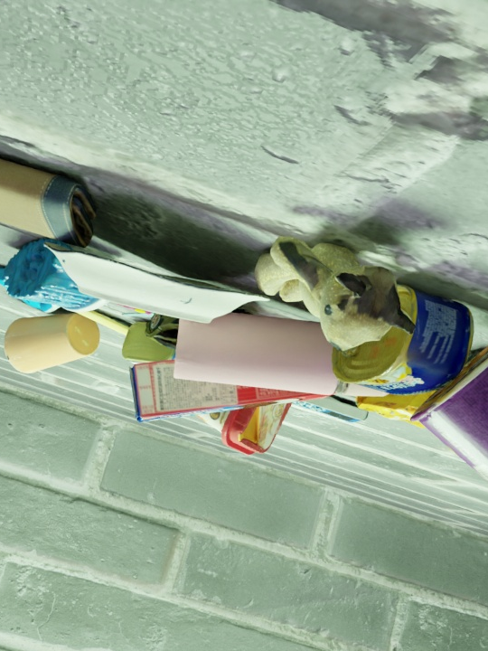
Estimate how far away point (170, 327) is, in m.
0.83
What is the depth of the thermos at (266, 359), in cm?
75.7
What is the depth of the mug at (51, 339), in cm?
111.6
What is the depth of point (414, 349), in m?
0.61
